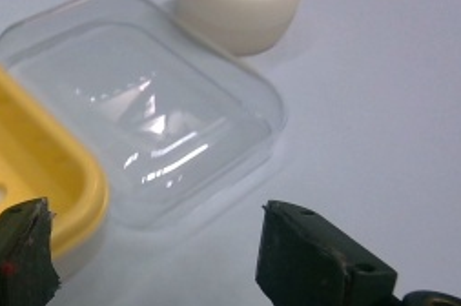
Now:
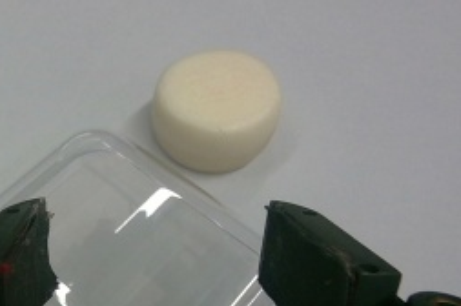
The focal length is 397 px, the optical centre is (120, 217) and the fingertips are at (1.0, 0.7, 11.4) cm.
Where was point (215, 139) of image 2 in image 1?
[239, 6]
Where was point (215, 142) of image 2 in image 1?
[238, 9]
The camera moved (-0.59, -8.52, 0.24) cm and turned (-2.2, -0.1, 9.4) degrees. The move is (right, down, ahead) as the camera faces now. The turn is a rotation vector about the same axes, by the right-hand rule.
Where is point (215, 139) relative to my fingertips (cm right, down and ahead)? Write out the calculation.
Match in image 1: (239, 6)
Lens distortion: small
Without the rotation = (239, 6) rotated by (2.2, 0.1, -9.4) degrees = (204, -31)
Shift in y = -31 - 139 = -170 px
Pixels from centre = -31 - 217 = -248 px
Depth = (focal length * move down - pixels from centre * move ahead) / shift = (397 * (-8.52) - (-248) * 0.24) / (-170) = (-3382.44 - (-59.52)) / (-170) = -3322.92 / (-170) = 19.5 cm
Right of the camera = (x - centre x) * depth / focal length = (215 - 120) * 19.5 / 397 = 4.7 cm
Down from the camera = (y - centre y) * depth / focal length = (139 - 217) * 19.5 / 397 = -3.8 cm
Offset = (right, down, depth) - fingertips = (4.7, -3.8, 19.5) - (1.0, 0.7, 11.4) = (3.7, -4.5, 8.1) cm
Between the fingers? no
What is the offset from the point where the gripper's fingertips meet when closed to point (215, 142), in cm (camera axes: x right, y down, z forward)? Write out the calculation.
Match in image 1: (238, 9)
Lens distortion: small
Without the rotation = (238, 9) rotated by (2.2, 0.1, -9.4) degrees = (204, -28)
Shift in y = -28 - 142 = -170 px
Pixels from centre = -28 - 217 = -245 px
Depth = (focal length * move down - pixels from centre * move ahead) / shift = (397 * (-8.52) - (-245) * 0.24) / (-170) = (-3382.44 - (-58.8)) / (-170) = -3323.64 / (-170) = 19.6 cm
Right of the camera = (x - centre x) * depth / focal length = (215 - 120) * 19.6 / 397 = 4.7 cm
Down from the camera = (y - centre y) * depth / focal length = (142 - 217) * 19.6 / 397 = -3.7 cm
Offset = (right, down, depth) - fingertips = (4.7, -3.7, 19.6) - (1.0, 0.7, 11.4) = (3.7, -4.4, 8.2) cm
Between the fingers? no
